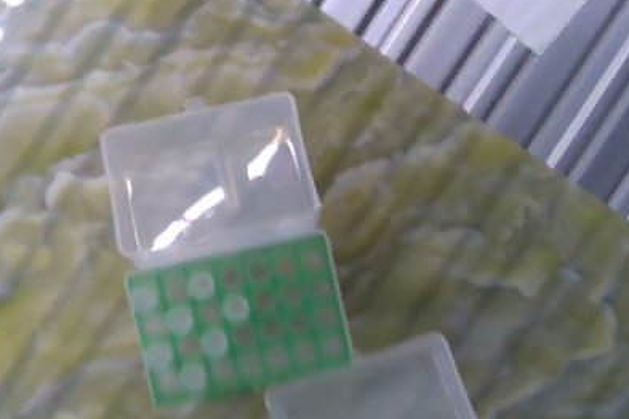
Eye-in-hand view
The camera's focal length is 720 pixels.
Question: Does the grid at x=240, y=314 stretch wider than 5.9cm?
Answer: Yes

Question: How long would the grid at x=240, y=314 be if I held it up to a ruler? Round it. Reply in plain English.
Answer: In real life, the grid at x=240, y=314 is about 12cm long.

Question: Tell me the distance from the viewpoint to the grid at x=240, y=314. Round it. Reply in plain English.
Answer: In camera coordinates, the grid at x=240, y=314 has a depth of 42cm.

